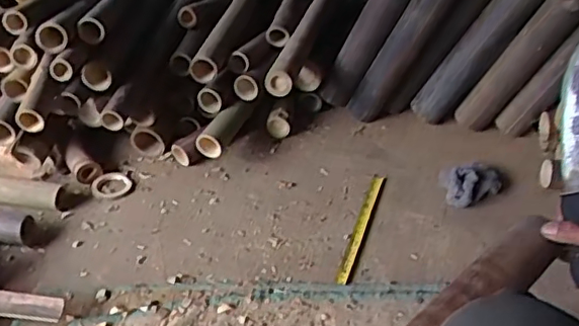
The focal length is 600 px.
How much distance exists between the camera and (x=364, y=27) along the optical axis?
1.22 meters

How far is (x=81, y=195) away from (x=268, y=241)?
1.252 feet

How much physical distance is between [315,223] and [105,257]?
37.3cm

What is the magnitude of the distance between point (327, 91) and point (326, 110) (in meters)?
0.04

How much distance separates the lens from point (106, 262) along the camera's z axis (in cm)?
102.9

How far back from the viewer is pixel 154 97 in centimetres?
120.2

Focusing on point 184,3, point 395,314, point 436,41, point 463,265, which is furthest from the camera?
point 184,3

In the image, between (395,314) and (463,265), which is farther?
(463,265)

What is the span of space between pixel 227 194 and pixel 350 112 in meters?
0.37

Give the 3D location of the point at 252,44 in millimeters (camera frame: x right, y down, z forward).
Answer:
(-77, -248, 1256)

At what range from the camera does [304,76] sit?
1.29 meters

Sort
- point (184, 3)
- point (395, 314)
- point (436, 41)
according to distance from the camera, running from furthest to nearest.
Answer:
point (184, 3)
point (436, 41)
point (395, 314)

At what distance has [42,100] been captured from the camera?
1.11m

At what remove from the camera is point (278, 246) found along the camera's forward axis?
1046 millimetres

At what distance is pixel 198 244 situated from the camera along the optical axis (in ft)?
3.44

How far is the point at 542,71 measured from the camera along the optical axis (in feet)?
3.85

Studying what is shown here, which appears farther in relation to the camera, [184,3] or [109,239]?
[184,3]

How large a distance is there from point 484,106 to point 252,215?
1.806 feet

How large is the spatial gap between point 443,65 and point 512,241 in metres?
0.65

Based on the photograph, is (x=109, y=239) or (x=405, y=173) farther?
(x=405, y=173)

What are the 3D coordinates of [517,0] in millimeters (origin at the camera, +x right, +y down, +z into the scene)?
(424, -302, 1118)

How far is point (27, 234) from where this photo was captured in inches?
40.98

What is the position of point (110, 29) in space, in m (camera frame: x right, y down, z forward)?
(-0.330, -0.246, 1.110)
